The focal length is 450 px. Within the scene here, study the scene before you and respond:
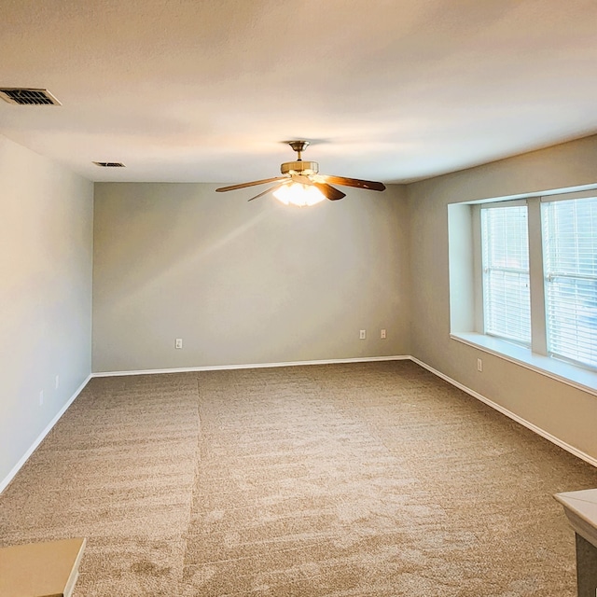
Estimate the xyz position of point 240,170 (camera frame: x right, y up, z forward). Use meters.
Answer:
(-0.58, 1.28, 4.51)

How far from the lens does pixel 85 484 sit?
295cm

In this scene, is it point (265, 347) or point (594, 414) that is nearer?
point (594, 414)

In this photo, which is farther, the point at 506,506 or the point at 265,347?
the point at 265,347

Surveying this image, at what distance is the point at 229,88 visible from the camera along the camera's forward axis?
81.3 inches

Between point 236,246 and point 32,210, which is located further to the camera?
point 236,246

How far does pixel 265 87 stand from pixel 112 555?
2377mm

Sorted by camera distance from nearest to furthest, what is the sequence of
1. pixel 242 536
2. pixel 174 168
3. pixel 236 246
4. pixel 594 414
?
1. pixel 242 536
2. pixel 594 414
3. pixel 174 168
4. pixel 236 246

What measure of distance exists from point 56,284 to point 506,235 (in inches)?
170

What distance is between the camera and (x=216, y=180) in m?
5.26

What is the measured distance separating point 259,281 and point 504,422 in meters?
3.19

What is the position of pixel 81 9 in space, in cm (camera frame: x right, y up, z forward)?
(-66, 88, 138)

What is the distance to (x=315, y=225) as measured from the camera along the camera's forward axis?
5816mm

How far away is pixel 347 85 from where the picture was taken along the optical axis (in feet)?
6.76

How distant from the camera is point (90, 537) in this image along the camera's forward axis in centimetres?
238

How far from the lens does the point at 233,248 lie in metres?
5.66

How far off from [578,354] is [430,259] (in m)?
2.14

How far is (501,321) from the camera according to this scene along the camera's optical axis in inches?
186

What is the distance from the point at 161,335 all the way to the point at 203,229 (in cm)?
141

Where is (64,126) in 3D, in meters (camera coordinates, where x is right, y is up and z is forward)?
(-1.40, 1.03, 2.71)

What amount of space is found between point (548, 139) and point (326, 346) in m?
3.54

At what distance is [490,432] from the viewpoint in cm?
368

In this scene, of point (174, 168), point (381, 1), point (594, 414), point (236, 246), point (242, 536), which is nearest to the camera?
point (381, 1)
